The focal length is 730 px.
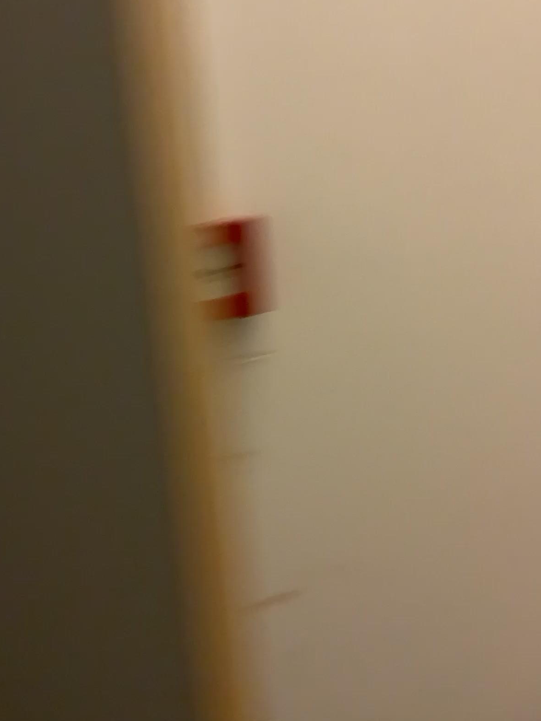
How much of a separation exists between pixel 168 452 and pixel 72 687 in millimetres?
96

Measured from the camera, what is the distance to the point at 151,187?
21 cm

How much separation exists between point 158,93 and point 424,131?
1.75 ft

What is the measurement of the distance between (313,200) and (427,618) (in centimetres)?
46

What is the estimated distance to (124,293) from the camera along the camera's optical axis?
22 cm

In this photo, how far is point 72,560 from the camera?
0.24 meters

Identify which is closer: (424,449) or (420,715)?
(424,449)

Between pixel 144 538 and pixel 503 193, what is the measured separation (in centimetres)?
58

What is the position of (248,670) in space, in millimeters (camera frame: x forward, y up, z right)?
(753, -311, -22)

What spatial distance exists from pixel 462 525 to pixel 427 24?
50cm

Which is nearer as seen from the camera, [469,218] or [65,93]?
[65,93]

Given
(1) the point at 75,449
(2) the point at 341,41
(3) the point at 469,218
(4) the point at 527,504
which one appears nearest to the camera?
(1) the point at 75,449

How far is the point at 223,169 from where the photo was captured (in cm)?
67

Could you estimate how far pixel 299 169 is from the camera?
68 cm

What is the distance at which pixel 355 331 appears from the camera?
72 cm

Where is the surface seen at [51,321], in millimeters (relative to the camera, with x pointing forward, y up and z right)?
(225, 12, -67)

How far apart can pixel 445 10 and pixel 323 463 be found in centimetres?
45

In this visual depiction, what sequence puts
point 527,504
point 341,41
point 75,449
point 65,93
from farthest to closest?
point 527,504
point 341,41
point 75,449
point 65,93

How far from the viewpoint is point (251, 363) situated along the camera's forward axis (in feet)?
2.31

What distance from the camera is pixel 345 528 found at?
0.76 m

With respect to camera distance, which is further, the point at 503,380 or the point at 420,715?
the point at 420,715

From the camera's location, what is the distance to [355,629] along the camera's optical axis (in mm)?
784

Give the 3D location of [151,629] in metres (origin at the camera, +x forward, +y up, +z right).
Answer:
(0.24, -0.09, -0.04)
